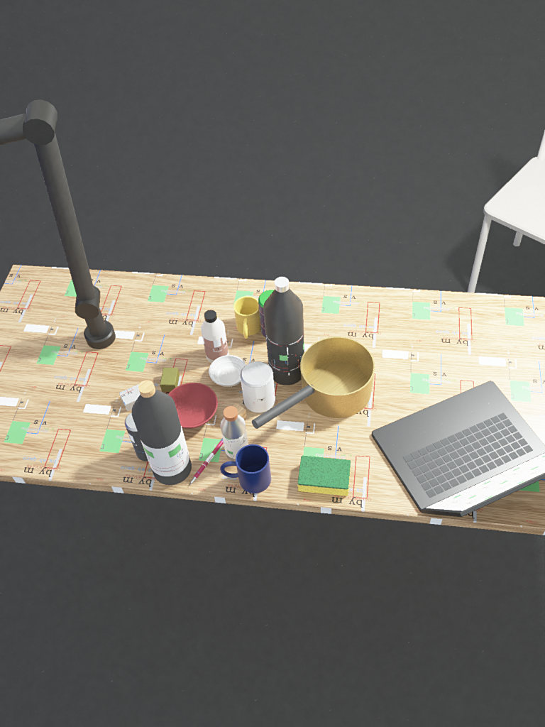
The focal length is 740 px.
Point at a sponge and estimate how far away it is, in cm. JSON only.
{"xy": [324, 475], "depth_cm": 158.5}
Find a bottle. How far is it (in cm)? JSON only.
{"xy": [233, 432], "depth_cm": 156.5}
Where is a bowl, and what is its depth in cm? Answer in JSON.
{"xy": [226, 370], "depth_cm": 181.1}
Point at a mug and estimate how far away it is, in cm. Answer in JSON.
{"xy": [247, 316], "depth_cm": 182.3}
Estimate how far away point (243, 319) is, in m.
1.833
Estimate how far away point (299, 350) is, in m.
1.697
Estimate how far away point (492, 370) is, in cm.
177.3
